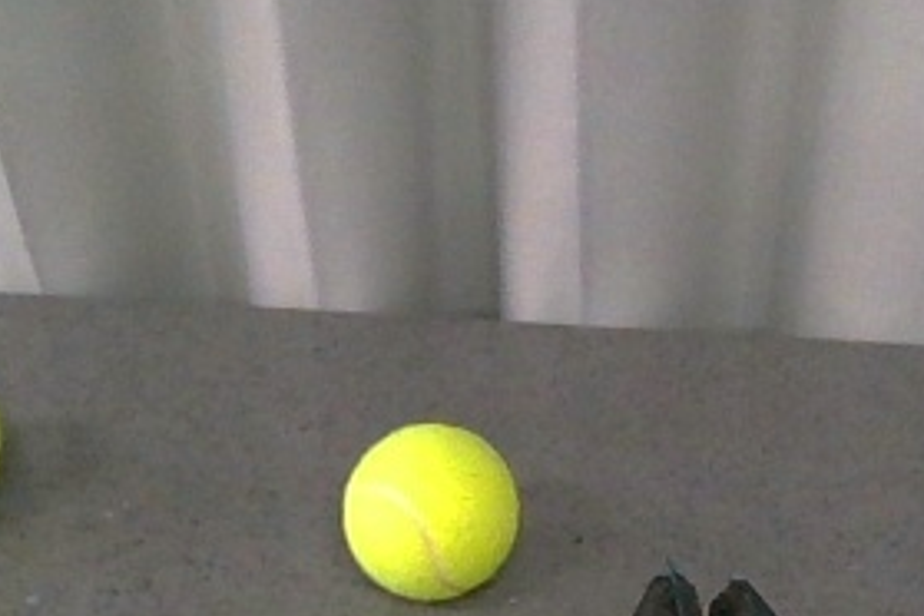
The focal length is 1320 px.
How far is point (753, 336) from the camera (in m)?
0.713
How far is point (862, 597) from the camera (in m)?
0.528
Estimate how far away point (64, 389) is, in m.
0.655
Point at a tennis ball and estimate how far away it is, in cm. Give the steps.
Location: (425, 501)
Endpoints: (432, 425), (432, 601)
Span in the image = 601 - 425 = 176 px
True span: about 6.7 cm
Depth = focal length * true span / span in the image = 1320 * 6.7 / 176 = 50.2 cm
